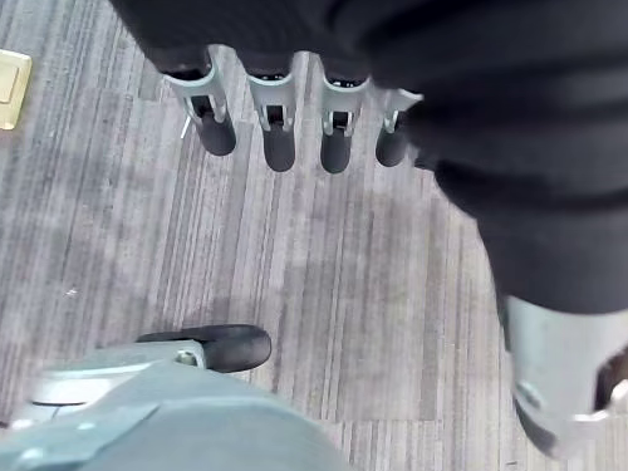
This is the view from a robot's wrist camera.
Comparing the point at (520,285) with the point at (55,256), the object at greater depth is the point at (55,256).
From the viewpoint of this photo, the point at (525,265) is 0.064 m away.
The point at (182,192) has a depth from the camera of 0.581 m.
